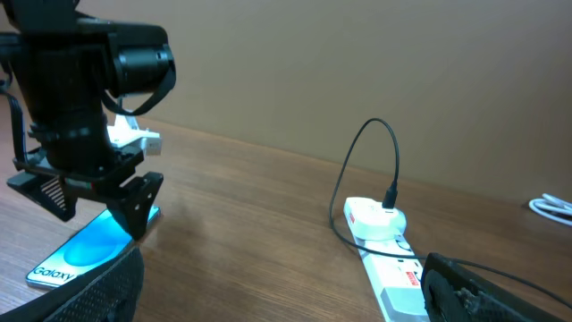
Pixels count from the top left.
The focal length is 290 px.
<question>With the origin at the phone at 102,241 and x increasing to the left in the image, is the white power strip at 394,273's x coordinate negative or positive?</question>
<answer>Negative</answer>
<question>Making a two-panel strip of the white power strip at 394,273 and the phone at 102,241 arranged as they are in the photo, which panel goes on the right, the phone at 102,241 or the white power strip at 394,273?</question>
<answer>The white power strip</answer>
